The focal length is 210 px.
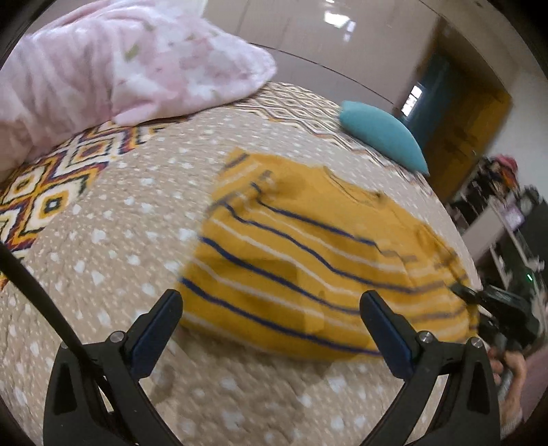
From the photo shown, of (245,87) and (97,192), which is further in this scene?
(245,87)

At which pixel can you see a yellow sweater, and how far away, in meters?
(308, 261), 0.182 meters

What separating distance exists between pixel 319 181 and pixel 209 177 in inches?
6.79

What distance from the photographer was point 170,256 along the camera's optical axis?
0.581 feet

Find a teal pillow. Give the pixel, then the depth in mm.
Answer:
(380, 134), 631 mm

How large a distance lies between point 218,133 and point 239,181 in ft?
0.60

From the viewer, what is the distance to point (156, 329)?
73 millimetres

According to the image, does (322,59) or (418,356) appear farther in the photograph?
(322,59)

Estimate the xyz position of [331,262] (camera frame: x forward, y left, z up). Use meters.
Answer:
(0.192, -0.058, -0.031)

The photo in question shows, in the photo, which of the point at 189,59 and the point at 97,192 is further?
the point at 189,59

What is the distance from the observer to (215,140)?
341 millimetres

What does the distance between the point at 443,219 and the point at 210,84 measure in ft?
2.52

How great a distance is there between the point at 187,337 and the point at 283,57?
84.29 inches

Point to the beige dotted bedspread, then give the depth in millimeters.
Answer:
[113,240], 162 millimeters

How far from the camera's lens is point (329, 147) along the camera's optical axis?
0.50 m

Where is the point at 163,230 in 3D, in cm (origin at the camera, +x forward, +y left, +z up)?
(19.1, 10.7, -0.1)

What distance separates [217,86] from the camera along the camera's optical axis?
435 mm

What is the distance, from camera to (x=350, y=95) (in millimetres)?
1616

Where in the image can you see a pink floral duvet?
(113, 72)

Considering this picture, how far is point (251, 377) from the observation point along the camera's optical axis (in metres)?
0.13

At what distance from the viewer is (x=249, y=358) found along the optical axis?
14.1cm
